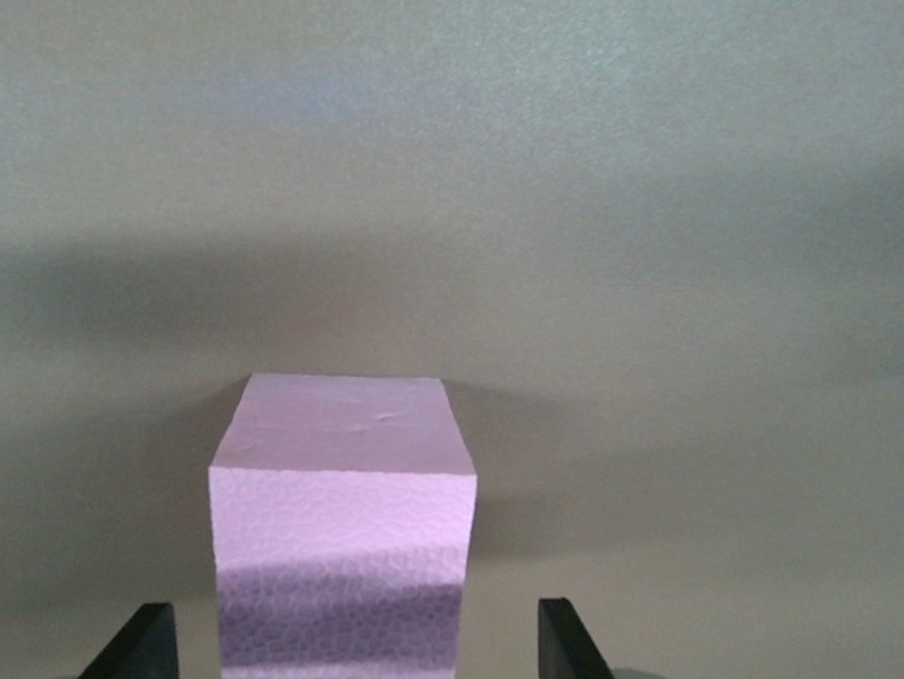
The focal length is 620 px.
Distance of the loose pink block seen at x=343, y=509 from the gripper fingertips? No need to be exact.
About 4 cm
